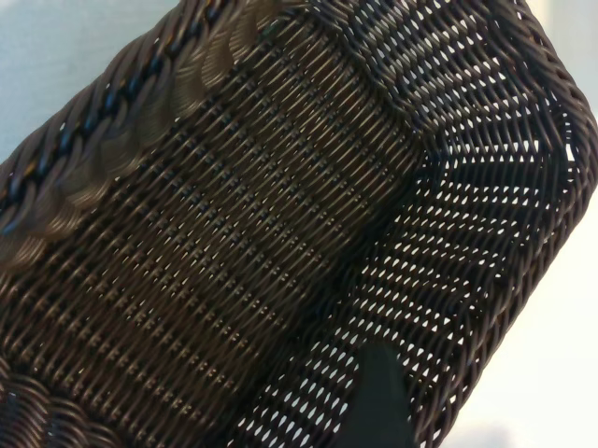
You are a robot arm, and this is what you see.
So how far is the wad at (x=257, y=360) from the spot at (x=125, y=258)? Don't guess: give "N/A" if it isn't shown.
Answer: N/A
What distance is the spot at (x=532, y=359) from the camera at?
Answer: About 37.6 centimetres
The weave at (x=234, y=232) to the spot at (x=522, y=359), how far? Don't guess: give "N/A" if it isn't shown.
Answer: About 25.4 centimetres
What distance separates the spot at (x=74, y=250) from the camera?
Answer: About 22.7 centimetres
